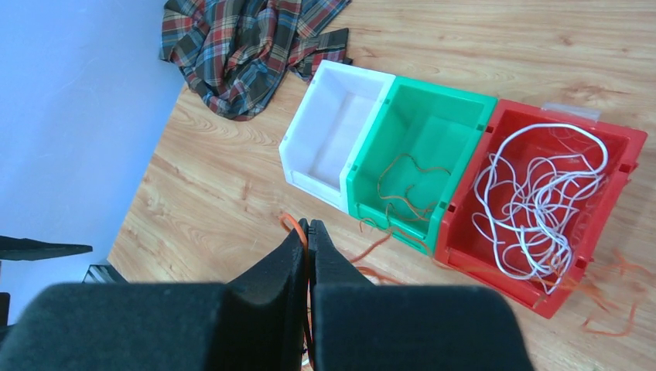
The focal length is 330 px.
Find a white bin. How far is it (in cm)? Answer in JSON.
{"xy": [347, 90], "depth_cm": 51.9}
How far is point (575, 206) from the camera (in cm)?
32.8
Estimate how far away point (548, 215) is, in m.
0.347
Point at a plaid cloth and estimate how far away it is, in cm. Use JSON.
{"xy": [233, 40], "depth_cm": 63.1}
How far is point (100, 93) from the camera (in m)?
0.686
